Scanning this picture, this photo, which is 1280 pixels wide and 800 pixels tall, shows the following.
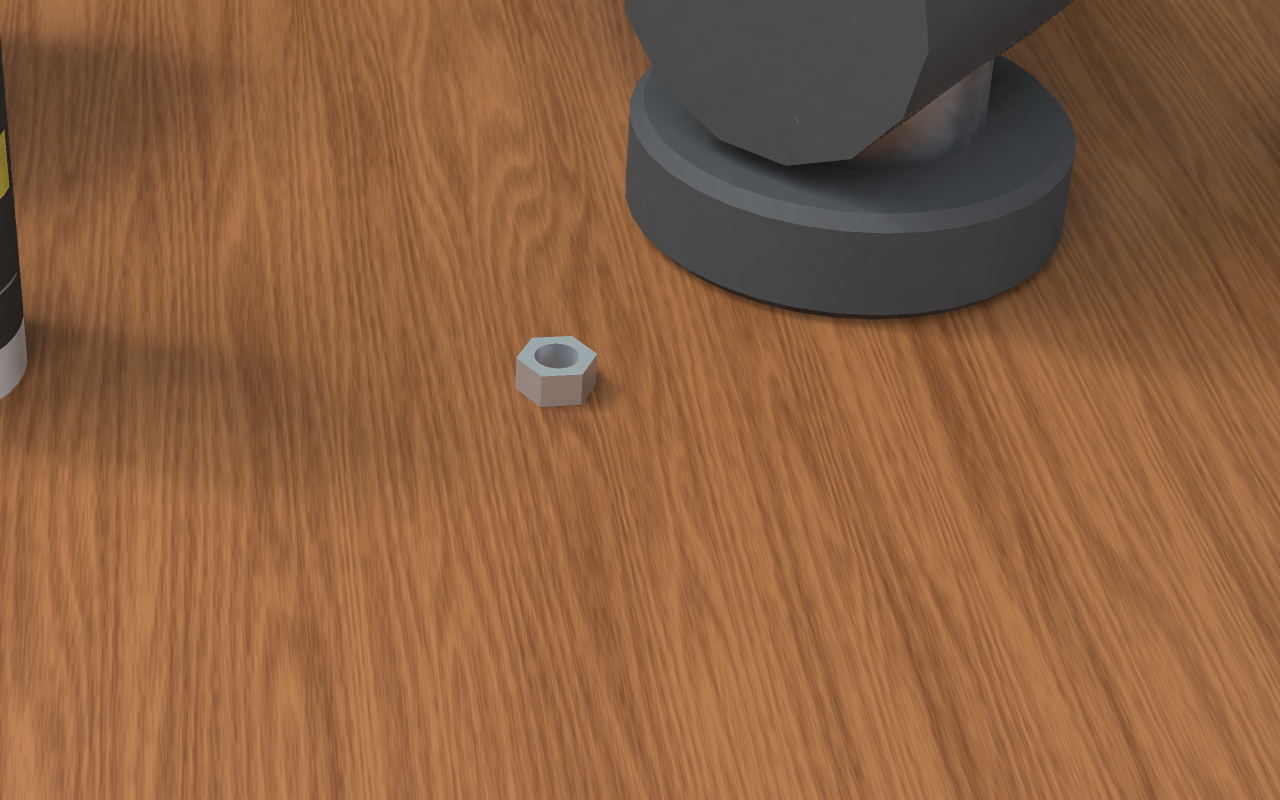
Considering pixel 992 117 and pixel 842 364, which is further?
pixel 992 117

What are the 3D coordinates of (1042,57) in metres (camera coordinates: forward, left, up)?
(0.938, -0.137, 0.116)

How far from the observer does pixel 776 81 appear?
766 millimetres

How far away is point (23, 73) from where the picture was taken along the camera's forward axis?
889mm

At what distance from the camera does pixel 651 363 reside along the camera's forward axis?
2.516 feet

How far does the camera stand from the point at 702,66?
2.557 feet

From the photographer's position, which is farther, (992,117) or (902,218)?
(992,117)

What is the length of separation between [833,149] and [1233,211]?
16.0 centimetres

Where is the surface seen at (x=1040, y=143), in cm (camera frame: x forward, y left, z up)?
(81.2, -11.8, 7.5)

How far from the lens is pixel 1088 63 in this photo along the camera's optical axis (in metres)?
0.936

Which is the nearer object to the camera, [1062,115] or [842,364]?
[842,364]

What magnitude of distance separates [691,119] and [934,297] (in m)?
0.091

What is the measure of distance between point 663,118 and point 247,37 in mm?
178

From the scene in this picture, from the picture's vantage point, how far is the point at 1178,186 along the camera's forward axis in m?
0.867

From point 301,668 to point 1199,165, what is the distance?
37.2 cm

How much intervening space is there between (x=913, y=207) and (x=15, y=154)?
277 mm

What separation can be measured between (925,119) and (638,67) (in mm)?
155

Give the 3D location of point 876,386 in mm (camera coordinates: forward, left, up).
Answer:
(763, -65, 4)

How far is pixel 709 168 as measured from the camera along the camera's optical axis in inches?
31.06

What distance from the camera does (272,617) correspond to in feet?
2.182

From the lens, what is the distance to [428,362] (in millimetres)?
761
